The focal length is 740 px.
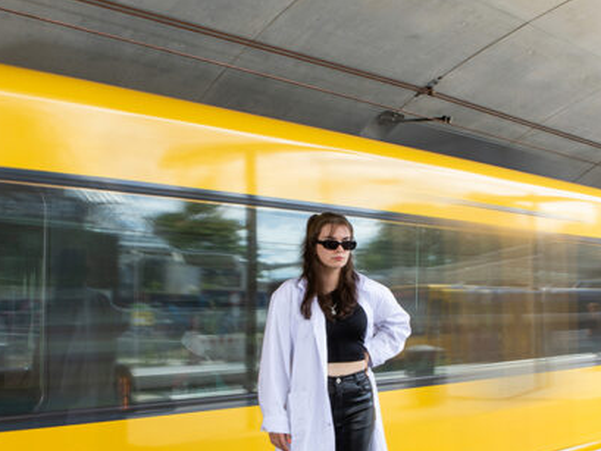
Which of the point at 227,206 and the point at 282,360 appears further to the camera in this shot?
the point at 227,206

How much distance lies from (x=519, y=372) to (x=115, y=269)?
3.64 meters

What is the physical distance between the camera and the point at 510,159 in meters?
12.4

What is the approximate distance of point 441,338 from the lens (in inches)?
204

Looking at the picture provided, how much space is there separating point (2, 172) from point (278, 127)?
1.73 meters

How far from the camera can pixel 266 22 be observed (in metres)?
8.75

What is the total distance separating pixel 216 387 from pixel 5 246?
1.30 meters

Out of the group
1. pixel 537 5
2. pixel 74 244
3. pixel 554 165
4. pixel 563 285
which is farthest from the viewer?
pixel 554 165

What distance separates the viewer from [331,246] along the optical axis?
120 inches

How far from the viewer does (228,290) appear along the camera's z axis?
404cm

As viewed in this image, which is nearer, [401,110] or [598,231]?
[598,231]

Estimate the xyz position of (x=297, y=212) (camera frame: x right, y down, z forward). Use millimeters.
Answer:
(-16, -75, 4398)

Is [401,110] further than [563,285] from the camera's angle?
Yes

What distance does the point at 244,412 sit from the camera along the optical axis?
402 cm

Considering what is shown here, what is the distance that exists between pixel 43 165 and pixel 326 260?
144 centimetres

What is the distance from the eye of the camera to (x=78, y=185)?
359cm

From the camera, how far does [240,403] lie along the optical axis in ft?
13.1

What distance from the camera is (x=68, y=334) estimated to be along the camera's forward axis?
11.4 feet

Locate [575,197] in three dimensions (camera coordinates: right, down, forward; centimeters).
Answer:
(251, -25, 672)

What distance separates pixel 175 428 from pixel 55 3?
216 inches

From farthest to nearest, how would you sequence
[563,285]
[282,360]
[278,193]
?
[563,285], [278,193], [282,360]

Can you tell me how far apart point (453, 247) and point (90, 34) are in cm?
499

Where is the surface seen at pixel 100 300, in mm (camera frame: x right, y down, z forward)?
(-961, 363, 3583)
